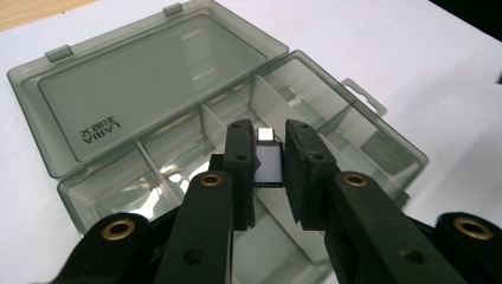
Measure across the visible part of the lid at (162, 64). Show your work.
True span ≈ 22.5 cm
Edge pixels: (30, 126), (249, 24)
Apparent span = √((249 − 30)² + (126 − 24)²) = 242 px
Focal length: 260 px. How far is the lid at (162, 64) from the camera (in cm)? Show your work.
Depth = focal length × true span ÷ apparent span = 260 × 22.5 ÷ 242 = 24.2 cm
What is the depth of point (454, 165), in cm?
22.6
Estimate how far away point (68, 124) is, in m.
0.204
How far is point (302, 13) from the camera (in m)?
0.306
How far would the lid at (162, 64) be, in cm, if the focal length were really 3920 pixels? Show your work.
Depth = focal length × true span ÷ apparent span = 3920 × 22.5 ÷ 242 = 364.5 cm
